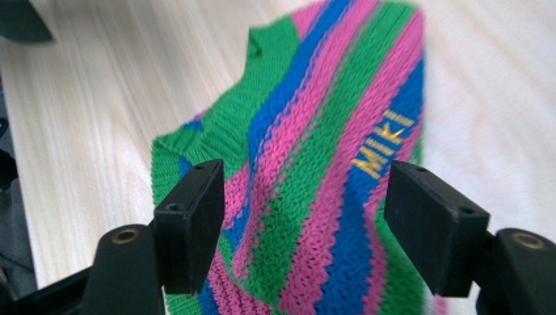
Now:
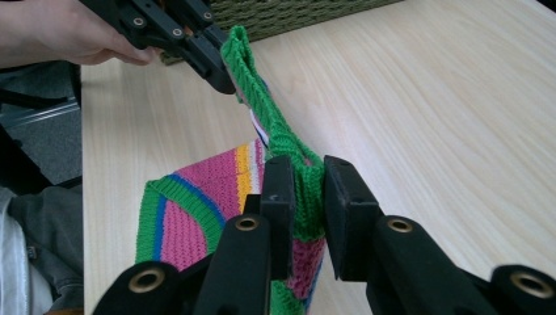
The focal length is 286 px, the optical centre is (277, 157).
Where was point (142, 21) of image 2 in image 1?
out of view
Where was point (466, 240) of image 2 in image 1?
out of view
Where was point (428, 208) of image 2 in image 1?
out of view
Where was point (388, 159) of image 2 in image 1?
[542, 79]
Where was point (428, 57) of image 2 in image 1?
out of view
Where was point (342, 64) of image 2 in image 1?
out of view
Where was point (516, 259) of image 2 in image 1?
out of view
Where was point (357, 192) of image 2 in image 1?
on the gripper
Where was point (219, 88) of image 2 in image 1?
moved
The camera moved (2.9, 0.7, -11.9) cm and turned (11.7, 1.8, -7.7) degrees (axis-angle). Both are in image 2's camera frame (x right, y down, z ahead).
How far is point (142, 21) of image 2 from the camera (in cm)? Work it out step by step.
Same point in image 1: out of view, so can't triangulate
Estimated depth ≈ 18.0 cm
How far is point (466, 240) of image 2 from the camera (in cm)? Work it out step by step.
Same point in image 1: out of view, so can't triangulate
Estimated depth ≈ 23.4 cm
